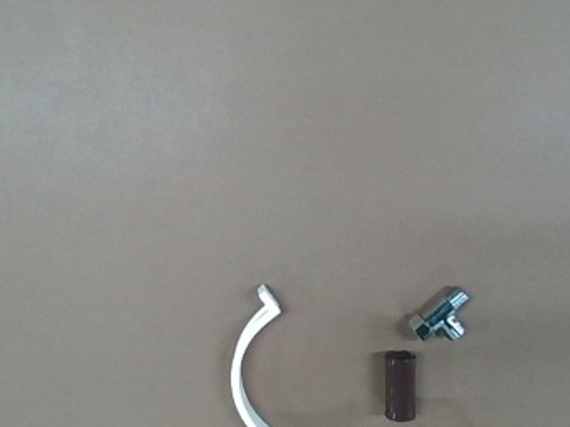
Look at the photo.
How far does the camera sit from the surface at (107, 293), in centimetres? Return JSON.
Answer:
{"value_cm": 61.0}
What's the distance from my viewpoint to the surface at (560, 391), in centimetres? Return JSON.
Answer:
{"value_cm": 61.1}
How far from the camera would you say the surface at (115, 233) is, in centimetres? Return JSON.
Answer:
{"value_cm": 60.5}
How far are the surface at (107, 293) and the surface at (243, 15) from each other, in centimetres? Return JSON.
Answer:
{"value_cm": 28.7}
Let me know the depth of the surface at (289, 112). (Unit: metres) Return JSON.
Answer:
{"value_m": 0.593}
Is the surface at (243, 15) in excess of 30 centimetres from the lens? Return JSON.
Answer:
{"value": true}
